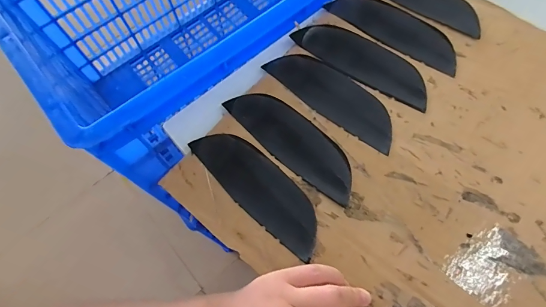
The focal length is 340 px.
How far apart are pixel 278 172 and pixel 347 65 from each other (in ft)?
0.425

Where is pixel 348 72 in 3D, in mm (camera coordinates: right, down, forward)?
(75, -80, 337)

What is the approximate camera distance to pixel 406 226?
0.917 ft

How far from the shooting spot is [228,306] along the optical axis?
26.6 cm

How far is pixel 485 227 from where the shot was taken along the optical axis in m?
0.275

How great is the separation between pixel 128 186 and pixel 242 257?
1159 millimetres

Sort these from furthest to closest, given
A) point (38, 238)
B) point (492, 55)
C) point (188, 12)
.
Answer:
1. point (38, 238)
2. point (188, 12)
3. point (492, 55)

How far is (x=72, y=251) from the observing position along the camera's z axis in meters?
1.316

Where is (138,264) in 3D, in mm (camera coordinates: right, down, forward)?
(-578, 479, 1473)

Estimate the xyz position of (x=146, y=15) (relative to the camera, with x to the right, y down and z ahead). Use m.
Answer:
(-0.285, -0.312, 0.773)

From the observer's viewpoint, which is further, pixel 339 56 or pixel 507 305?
pixel 339 56

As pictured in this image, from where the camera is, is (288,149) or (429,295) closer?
(429,295)

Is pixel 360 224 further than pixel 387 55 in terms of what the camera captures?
No

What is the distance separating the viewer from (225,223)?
0.291 m

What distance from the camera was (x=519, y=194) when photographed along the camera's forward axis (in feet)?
0.923

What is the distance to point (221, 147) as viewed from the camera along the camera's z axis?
1.037ft

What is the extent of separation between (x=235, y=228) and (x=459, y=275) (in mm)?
180

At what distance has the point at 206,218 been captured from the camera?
0.294m

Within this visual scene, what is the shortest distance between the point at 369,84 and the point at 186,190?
19.9 cm

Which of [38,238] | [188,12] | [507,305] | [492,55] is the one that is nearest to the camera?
[507,305]

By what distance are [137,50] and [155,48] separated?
4.8cm

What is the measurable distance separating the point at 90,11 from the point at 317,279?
699mm

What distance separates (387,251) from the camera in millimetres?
274
